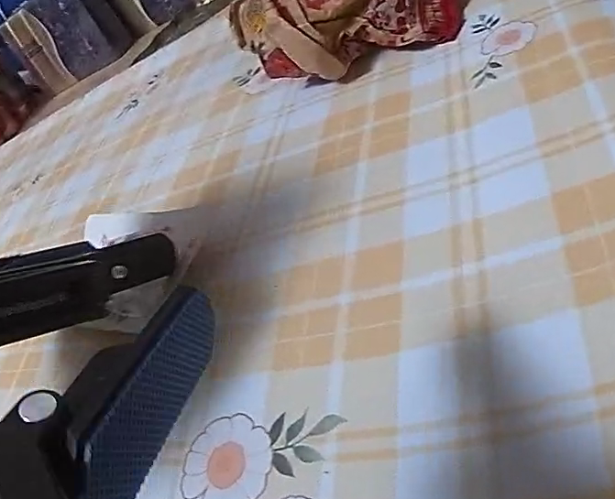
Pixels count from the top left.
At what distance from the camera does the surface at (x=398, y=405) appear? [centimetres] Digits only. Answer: 16.4
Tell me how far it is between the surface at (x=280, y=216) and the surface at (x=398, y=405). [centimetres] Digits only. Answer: 11.9
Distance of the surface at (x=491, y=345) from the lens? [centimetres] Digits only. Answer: 15.9
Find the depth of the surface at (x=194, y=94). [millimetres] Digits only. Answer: 431
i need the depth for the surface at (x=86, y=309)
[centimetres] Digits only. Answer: 19.8
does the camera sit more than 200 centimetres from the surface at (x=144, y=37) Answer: no
